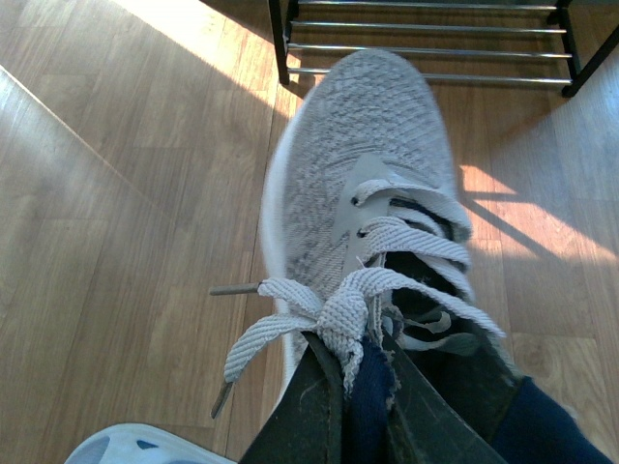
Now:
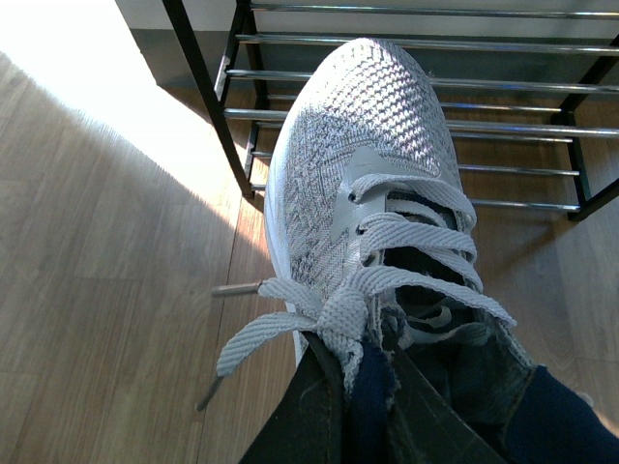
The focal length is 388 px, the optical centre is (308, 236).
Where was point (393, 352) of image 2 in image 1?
on the gripper
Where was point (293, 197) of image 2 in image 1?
moved
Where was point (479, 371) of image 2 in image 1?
moved
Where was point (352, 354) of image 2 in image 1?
on the gripper
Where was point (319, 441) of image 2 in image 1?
on the gripper
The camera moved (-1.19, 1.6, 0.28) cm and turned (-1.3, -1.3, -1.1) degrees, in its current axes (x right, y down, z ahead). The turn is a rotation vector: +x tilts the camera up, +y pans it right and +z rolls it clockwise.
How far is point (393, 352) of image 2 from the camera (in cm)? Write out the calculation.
Match in image 1: it moves with the camera, so can't triangulate
Estimated depth ≈ 7.8 cm
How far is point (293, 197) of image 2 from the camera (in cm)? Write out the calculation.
Match in image 1: it moved, so can't triangulate
Estimated depth ≈ 15.9 cm
